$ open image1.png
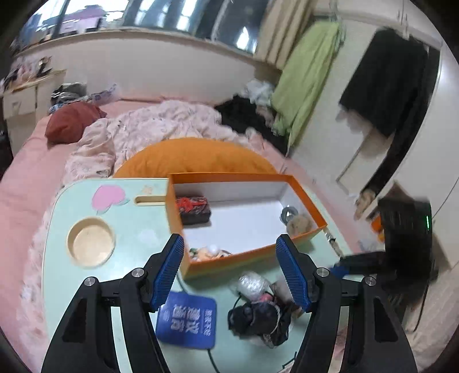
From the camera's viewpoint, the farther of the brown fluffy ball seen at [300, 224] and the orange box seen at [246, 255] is the brown fluffy ball.
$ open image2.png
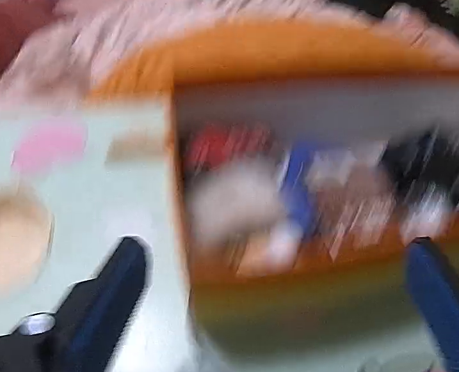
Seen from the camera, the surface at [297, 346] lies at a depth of 0.193 metres.
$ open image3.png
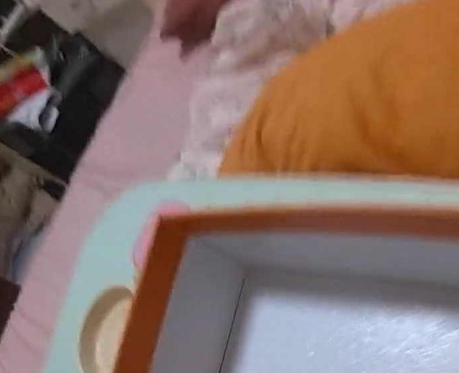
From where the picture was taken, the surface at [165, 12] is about 0.923 metres away.
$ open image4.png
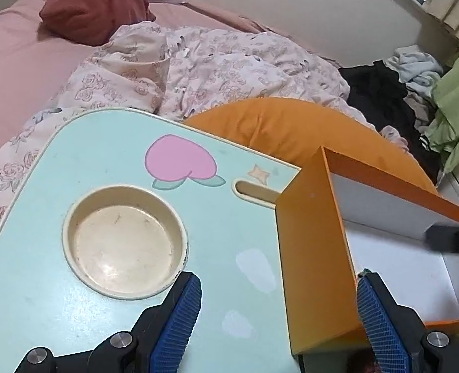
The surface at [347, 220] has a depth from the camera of 0.264 metres.
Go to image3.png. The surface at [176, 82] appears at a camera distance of 0.867 metres.
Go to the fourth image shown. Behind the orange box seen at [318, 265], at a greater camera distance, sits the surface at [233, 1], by 1.039 metres.
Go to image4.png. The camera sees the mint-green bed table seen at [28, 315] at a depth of 0.129 metres.
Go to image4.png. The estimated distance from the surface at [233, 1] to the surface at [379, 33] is 0.712 metres.
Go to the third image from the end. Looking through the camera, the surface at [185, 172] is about 0.241 metres away.
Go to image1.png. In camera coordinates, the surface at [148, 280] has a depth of 0.072 metres.
